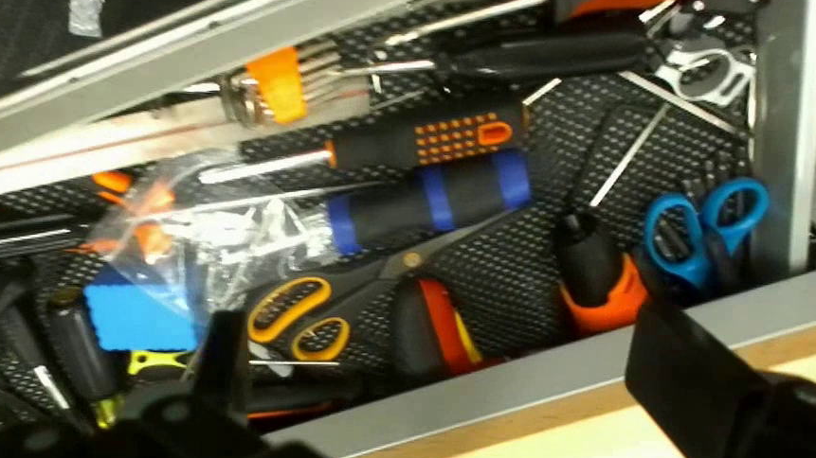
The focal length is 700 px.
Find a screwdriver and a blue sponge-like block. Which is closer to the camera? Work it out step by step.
Screwdriver: at (462, 129), depth ≈ 37.4 cm
Blue sponge-like block: at (137, 323), depth ≈ 43.0 cm
Compare the depths: 37.4 < 43.0
Answer: screwdriver
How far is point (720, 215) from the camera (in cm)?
44.1
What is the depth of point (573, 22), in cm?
35.5
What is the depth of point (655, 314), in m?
0.15
